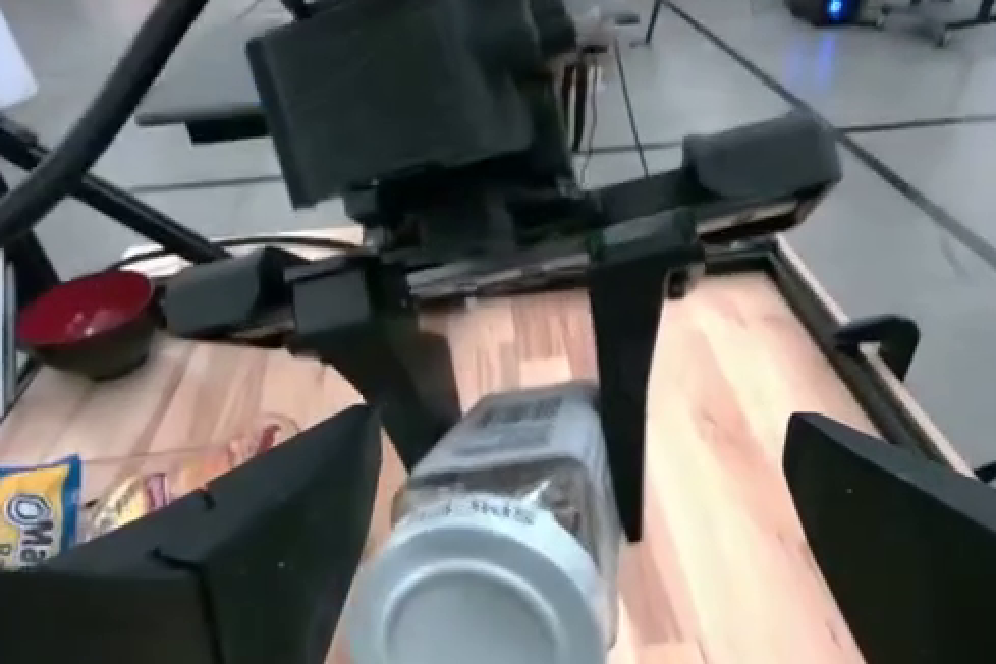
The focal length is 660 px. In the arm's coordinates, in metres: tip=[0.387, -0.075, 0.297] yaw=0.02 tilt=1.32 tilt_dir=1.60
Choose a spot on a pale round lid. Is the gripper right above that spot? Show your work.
Pale round lid: at (473, 616)
Spot straight below the gripper: (588, 514)
Gap right in the picture: about -0.020 m
Gap up in the picture: about -0.017 m
Picture right, in the arm's axes = (cos(yaw), sin(yaw)) = (cos(0.02), sin(0.02)) = (1.000, 0.020)
Picture up, in the arm's axes = (-sin(yaw), cos(yaw)) = (-0.020, 1.000)
Move = gap right * picture right + gap up * picture up = -0.020 * (1.000, 0.020) + (-0.017) * (-0.020, 1.000) = (-0.020, -0.017) m
New position = tip + move = (0.387, -0.075) + (-0.020, -0.017) = (0.367, -0.092) m
Distance to move = sqrt((-0.020)^2 + (-0.017)^2) = 0.026 m
Lined up (within 0.02 m)? 0.026 >= 0.02, so no
